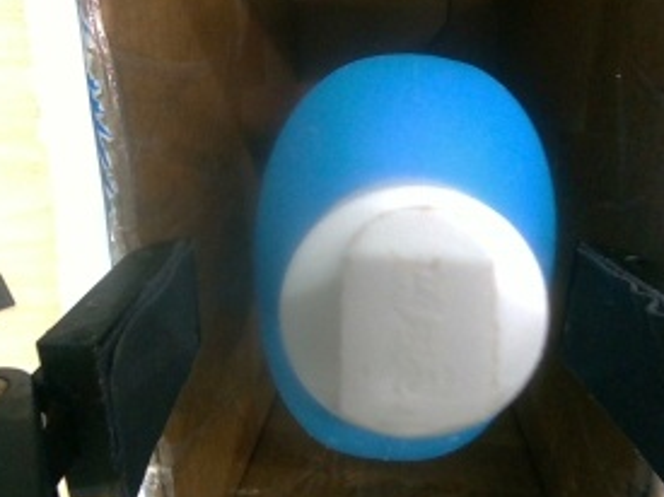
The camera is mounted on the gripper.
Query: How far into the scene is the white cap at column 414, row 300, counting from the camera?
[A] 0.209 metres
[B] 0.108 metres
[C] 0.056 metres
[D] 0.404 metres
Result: [C] 0.056 metres
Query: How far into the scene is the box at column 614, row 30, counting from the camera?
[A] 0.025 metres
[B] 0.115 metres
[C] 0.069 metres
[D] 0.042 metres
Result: [B] 0.115 metres
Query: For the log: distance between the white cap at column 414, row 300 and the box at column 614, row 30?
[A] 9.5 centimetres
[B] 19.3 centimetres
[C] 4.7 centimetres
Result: [A] 9.5 centimetres
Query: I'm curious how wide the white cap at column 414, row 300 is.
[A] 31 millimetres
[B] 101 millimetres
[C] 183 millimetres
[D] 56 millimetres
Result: [A] 31 millimetres
